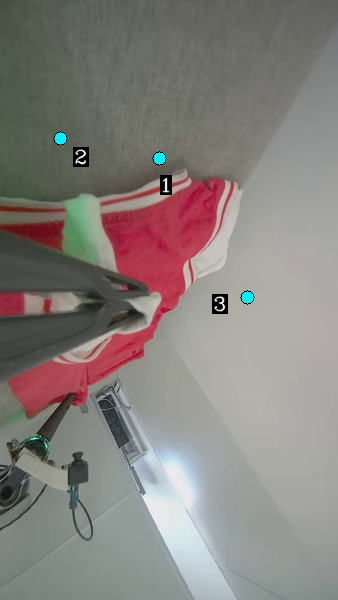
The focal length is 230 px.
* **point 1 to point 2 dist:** 6.4 cm.
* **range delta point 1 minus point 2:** 4.3 cm.
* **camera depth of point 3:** 46.4 cm.
